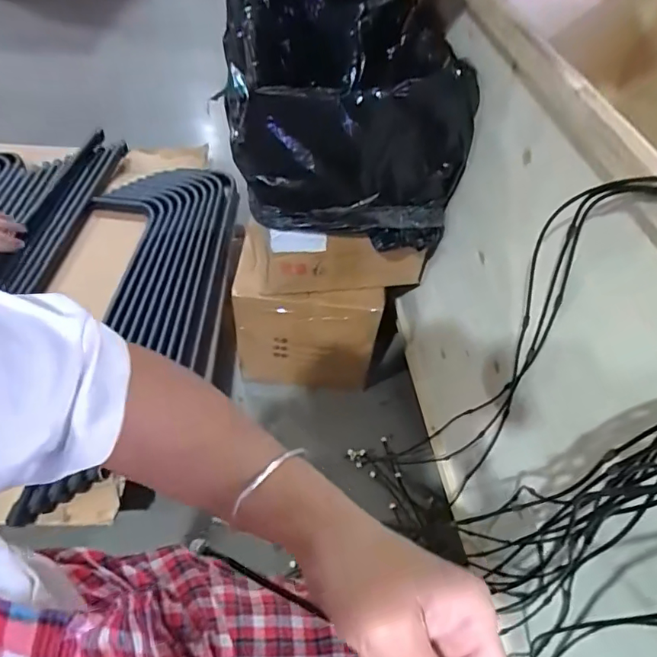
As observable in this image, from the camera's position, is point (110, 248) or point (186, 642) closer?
point (186, 642)

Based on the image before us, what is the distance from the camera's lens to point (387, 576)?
0.686ft

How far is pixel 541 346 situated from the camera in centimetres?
66.0

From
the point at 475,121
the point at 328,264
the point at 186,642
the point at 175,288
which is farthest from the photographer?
the point at 175,288

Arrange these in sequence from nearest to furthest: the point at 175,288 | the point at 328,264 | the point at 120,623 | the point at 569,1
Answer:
the point at 120,623
the point at 569,1
the point at 328,264
the point at 175,288

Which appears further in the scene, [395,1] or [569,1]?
[395,1]

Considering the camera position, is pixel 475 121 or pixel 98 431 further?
pixel 475 121

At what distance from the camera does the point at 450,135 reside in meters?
0.793

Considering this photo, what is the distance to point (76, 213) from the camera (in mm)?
1446

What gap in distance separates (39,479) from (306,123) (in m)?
0.605

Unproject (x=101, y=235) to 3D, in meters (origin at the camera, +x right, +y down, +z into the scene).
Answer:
(-0.657, -0.268, 1.460)

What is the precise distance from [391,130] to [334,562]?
68.1cm

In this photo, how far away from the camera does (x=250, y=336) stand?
3.757 feet

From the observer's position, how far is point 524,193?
0.689m

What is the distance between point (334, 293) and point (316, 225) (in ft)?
0.611

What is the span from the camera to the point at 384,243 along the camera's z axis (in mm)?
928

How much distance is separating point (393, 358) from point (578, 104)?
0.858 metres

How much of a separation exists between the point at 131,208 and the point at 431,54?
0.964m

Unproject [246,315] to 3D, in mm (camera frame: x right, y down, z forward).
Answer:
(-178, -27, 1092)

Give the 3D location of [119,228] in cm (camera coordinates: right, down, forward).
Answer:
(-60.9, -29.1, 146.8)

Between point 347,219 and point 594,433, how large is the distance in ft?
1.671

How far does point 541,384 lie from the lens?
0.667 metres

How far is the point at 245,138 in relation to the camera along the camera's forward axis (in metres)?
0.777
